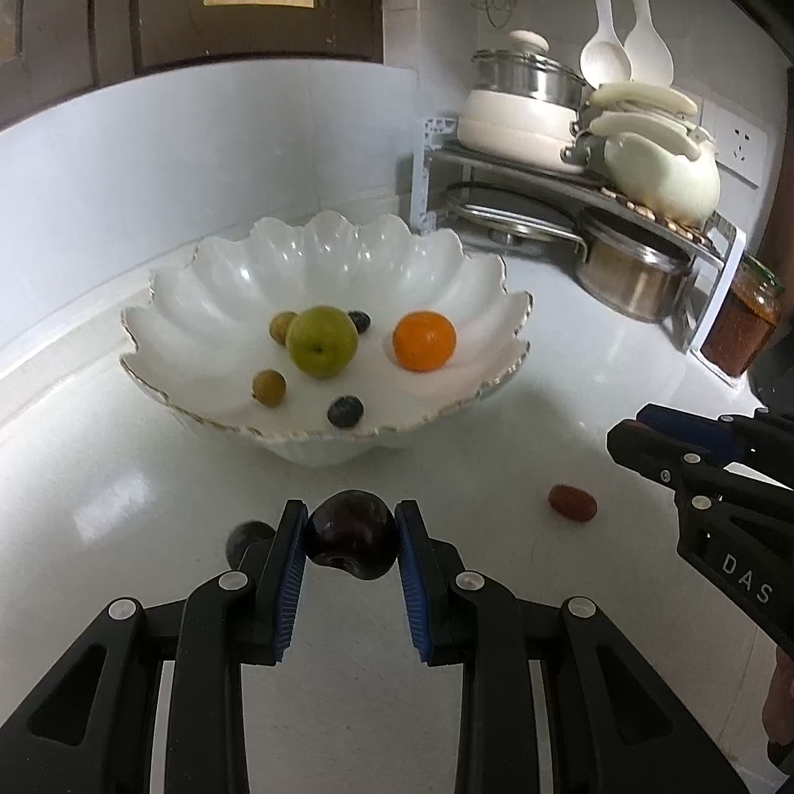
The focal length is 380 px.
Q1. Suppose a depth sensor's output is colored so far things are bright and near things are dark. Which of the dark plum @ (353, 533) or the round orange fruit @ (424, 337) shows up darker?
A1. the dark plum

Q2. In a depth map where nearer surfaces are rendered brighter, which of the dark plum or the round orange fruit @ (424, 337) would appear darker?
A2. the round orange fruit

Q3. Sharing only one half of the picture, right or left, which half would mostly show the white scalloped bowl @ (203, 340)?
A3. left

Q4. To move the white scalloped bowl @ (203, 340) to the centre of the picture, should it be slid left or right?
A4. right

